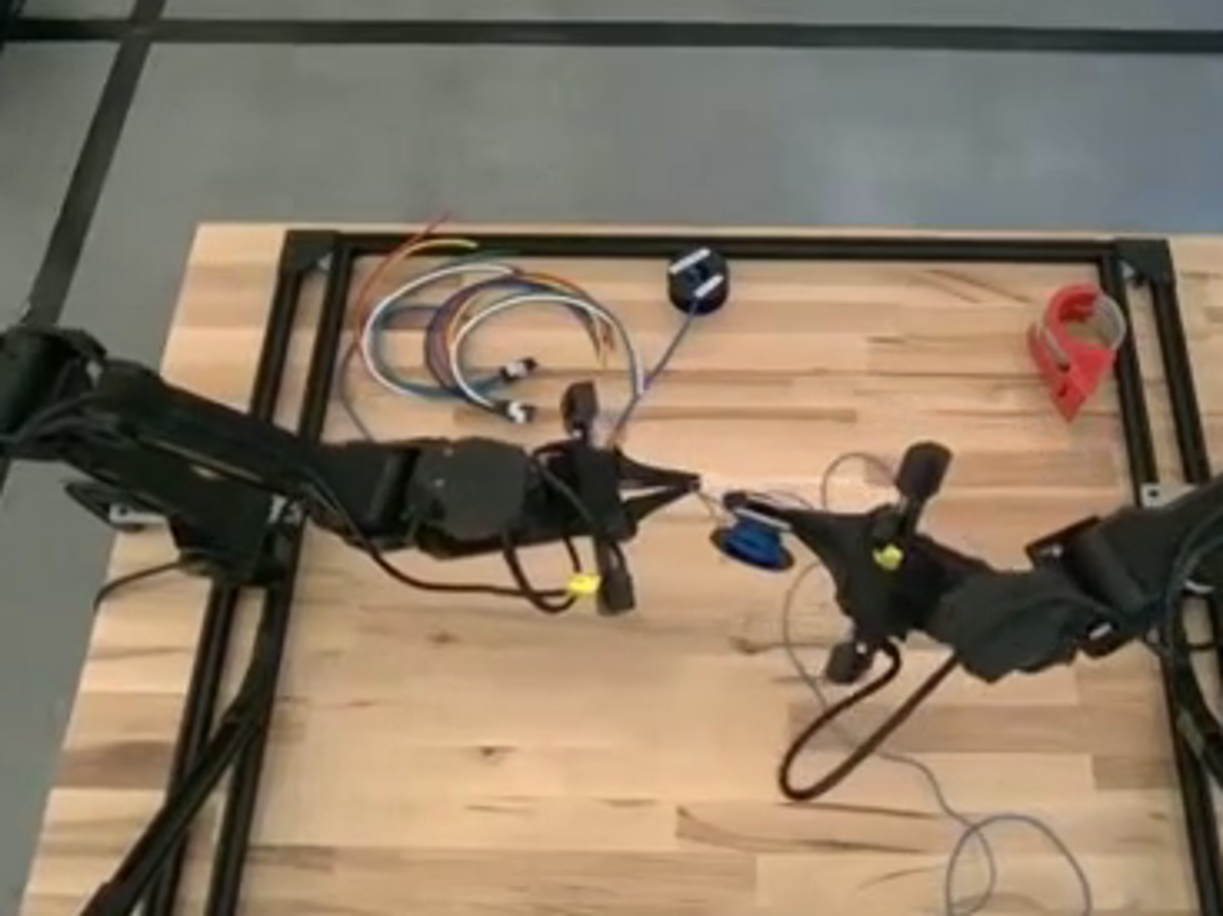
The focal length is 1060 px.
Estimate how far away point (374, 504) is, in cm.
77.0
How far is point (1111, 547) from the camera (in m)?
0.690
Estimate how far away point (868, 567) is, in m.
0.689
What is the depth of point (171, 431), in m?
0.702
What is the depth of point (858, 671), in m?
0.754
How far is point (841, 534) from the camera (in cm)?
76.3
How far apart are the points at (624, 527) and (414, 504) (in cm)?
15.9
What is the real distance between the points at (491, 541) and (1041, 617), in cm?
40.0
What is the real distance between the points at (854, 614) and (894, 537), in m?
0.074
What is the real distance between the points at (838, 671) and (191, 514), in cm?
54.1
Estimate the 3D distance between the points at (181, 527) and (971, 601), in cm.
65.7
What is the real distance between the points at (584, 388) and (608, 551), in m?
0.129
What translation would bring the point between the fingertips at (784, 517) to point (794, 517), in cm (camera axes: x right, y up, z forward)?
0.7, 0.1, -1.0
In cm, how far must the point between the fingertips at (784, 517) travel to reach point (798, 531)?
1.8
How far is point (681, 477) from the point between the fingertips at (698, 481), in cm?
1.8
